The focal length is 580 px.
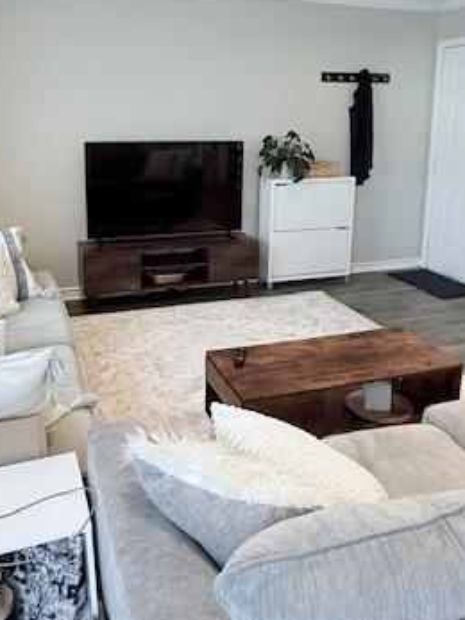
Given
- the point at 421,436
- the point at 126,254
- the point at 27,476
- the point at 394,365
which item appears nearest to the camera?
the point at 27,476

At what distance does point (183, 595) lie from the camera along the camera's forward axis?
1.04 metres

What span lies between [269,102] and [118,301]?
6.68 feet

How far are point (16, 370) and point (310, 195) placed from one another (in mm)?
3631

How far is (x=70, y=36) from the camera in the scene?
3.98 meters

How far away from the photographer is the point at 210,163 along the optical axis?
4467 millimetres

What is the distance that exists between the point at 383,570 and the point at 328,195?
13.5ft

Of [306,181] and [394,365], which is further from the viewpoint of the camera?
[306,181]

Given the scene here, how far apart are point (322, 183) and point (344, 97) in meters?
0.87

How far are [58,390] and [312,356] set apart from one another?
1.12 meters

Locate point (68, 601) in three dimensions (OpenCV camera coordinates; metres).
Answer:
(-0.36, 0.63, 1.39)

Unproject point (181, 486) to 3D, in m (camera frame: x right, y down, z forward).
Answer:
(-0.09, 0.32, 1.14)

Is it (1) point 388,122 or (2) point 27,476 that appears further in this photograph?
(1) point 388,122

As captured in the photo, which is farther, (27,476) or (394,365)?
(394,365)

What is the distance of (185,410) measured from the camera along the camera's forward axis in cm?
301

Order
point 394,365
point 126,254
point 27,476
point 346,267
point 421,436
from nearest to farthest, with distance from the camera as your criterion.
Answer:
point 27,476 < point 421,436 < point 394,365 < point 126,254 < point 346,267

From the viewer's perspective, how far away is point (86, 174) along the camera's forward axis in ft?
13.8

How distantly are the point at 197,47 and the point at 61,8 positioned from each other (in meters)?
1.05

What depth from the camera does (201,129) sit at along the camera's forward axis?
4509mm

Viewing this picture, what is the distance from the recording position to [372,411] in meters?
2.48

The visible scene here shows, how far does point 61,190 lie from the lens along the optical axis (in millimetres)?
4299

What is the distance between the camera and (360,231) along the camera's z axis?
17.5 ft

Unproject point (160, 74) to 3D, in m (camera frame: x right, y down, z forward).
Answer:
(-0.56, -1.84, 4.27)
